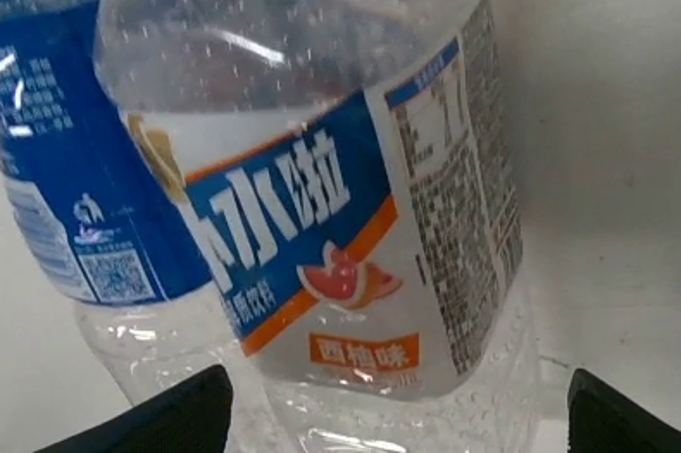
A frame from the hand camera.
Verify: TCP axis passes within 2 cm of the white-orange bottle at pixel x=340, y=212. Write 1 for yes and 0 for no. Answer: 0
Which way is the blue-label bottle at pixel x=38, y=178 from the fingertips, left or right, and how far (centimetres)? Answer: Left 7.7 cm.
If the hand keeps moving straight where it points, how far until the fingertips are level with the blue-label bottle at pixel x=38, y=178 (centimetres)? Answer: 3.0 cm.
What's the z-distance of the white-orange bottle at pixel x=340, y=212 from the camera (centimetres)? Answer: 11.5 cm.
